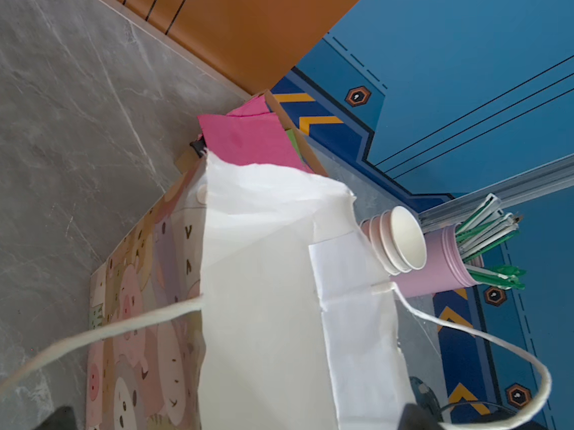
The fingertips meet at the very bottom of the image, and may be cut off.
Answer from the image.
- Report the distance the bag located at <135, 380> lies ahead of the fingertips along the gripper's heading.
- Approx. 89 mm.
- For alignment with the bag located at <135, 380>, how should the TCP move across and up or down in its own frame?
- Left: 63 mm, down: 84 mm.
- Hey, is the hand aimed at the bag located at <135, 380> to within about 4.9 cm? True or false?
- false
